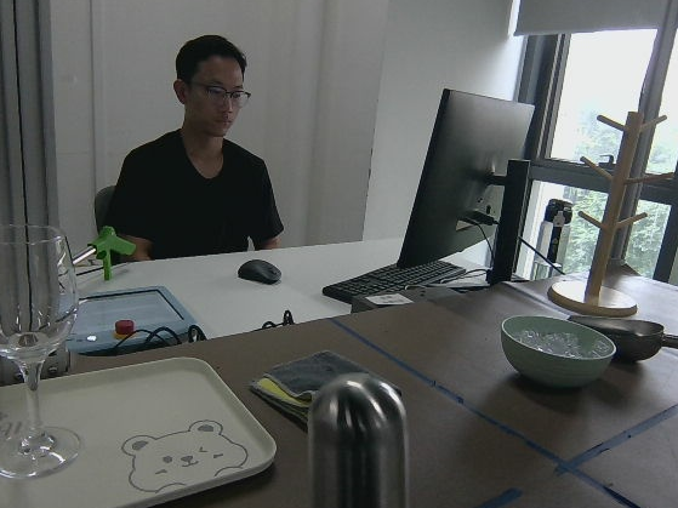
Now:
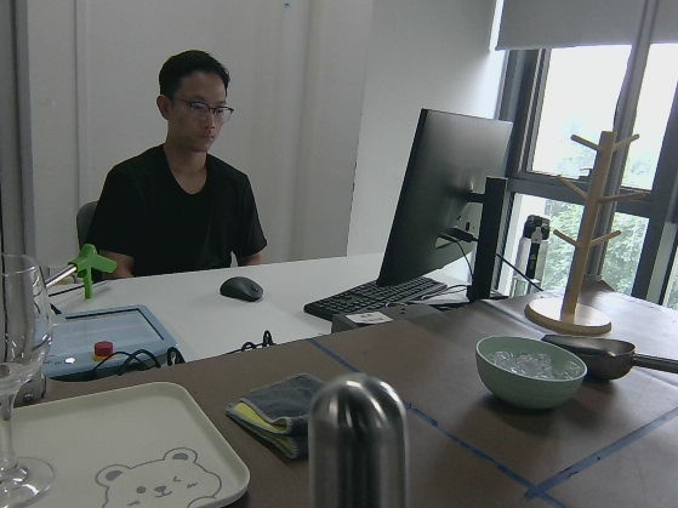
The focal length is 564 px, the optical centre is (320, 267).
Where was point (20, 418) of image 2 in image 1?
[45, 390]
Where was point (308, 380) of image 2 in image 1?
[331, 357]
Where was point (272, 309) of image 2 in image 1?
[290, 291]
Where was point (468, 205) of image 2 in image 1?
[490, 188]
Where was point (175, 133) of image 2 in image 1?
[192, 118]
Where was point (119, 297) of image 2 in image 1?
[138, 279]
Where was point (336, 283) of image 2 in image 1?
[354, 267]
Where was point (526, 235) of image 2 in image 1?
[548, 219]
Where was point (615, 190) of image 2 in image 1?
[640, 172]
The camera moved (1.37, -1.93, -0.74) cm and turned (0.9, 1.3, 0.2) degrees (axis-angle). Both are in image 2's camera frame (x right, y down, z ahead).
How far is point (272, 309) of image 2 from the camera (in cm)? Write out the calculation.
In image 1: (290, 291)
Lens distortion: small
Corrected for the turn = (290, 291) rotated by (-0.9, -1.3, -0.2) degrees = (277, 300)
Disparity in y = 300 - 309 = -9 px, too small to triangulate
Depth ≈ 129.1 cm
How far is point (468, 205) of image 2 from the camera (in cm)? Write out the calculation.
In image 1: (490, 188)
Lens distortion: small
Corrected for the turn = (490, 188) rotated by (-0.9, -1.3, -0.2) degrees = (476, 197)
Disparity in x = 476 - 468 = 8 px, too small to triangulate
Depth ≈ 125.6 cm
